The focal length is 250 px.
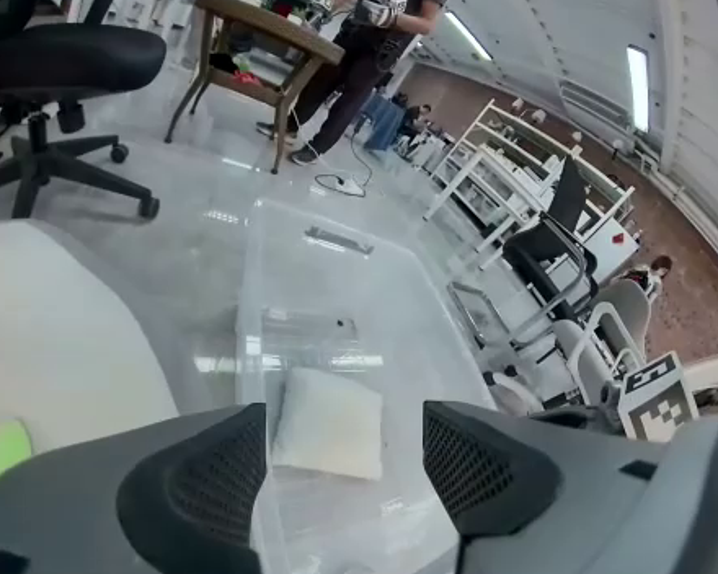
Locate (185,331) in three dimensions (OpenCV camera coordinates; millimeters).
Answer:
(-375, 99, 458)

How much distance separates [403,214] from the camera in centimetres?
190.2

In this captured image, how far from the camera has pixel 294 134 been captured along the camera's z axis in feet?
5.009

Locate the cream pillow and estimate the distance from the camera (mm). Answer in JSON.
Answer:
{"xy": [328, 423], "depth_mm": 475}

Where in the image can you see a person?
[384,8]

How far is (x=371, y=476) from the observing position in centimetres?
45.6

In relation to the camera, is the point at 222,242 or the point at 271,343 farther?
the point at 222,242

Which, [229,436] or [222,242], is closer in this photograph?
[229,436]

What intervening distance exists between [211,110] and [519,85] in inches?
210.52

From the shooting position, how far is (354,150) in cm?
252.7

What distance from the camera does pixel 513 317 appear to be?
1.860 meters

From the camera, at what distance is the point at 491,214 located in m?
3.505

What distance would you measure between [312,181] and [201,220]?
0.806m

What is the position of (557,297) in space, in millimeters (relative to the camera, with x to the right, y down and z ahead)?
(861, 50, 906)

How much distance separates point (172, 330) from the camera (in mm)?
443

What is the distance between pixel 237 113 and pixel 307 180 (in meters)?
0.922

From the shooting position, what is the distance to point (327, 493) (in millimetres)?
400

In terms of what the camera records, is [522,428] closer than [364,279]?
Yes

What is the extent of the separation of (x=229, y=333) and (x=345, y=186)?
1.263 meters
